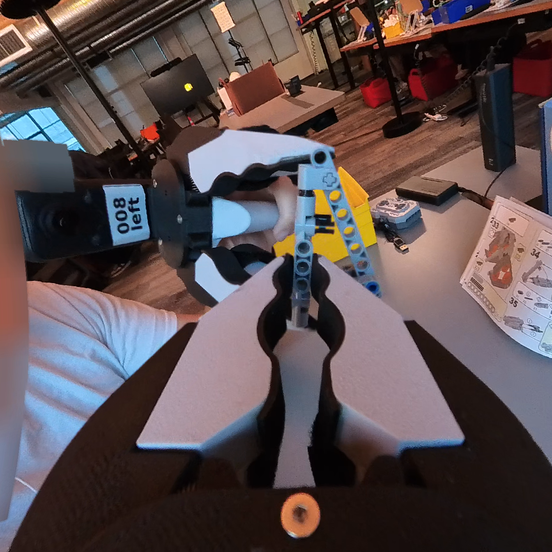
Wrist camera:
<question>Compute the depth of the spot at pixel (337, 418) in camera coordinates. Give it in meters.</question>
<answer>0.069 meters</answer>
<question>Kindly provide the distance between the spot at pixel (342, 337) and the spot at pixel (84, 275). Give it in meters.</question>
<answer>2.953 meters</answer>
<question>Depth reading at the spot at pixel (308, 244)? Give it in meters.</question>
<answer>0.131 meters</answer>
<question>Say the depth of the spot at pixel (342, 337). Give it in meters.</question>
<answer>0.089 meters</answer>
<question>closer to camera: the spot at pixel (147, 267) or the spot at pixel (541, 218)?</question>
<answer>the spot at pixel (541, 218)</answer>
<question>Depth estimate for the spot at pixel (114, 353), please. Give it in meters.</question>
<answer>0.430 meters</answer>
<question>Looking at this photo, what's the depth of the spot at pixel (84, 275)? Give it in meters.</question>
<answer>2.660 meters</answer>
